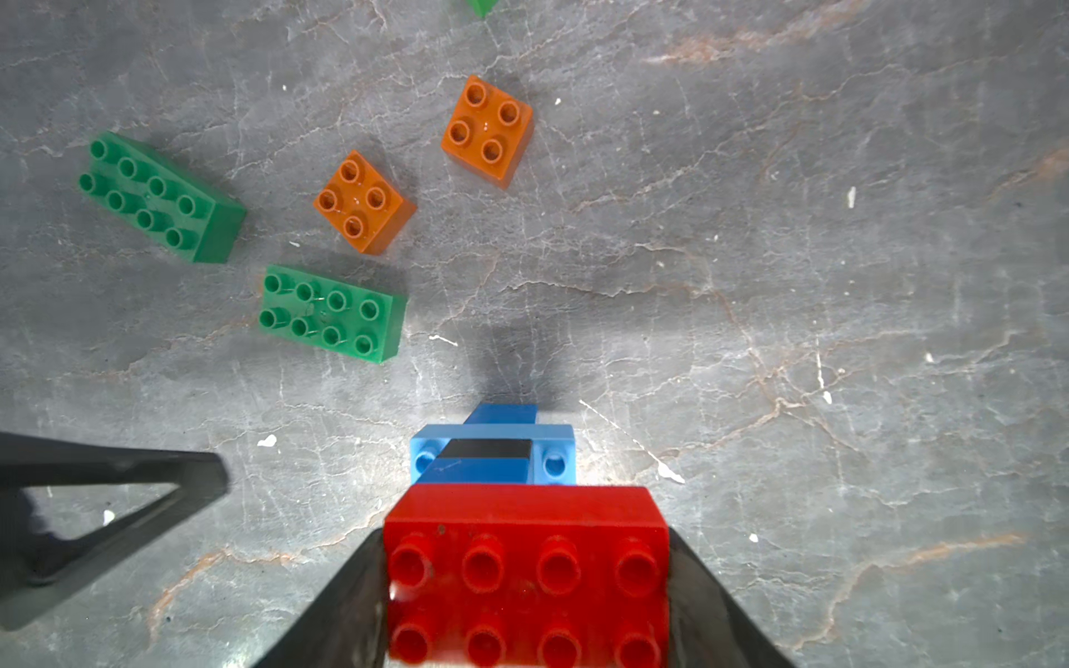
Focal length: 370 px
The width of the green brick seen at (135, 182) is 3.3 centimeters.
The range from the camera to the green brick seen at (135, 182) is 17.9 centimeters.
